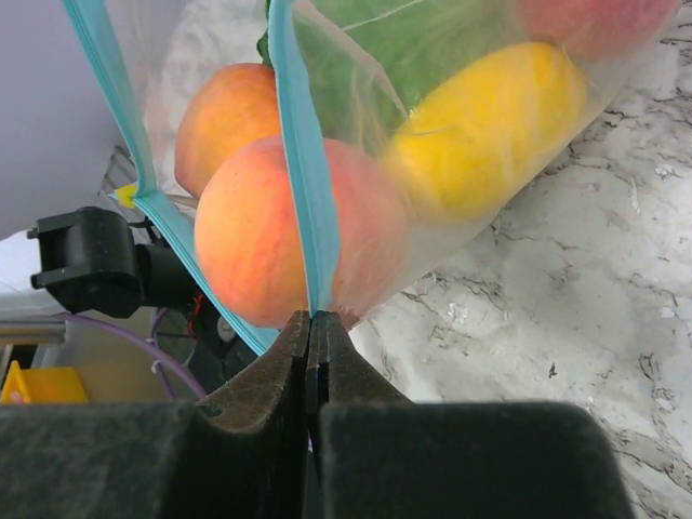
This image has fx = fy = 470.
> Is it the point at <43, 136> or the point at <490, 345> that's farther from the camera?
point at <43, 136>
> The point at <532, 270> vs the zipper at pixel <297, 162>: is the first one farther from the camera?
Yes.
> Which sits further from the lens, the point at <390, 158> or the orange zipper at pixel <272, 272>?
Not in frame.
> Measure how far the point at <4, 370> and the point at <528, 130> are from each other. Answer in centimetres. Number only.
263.7
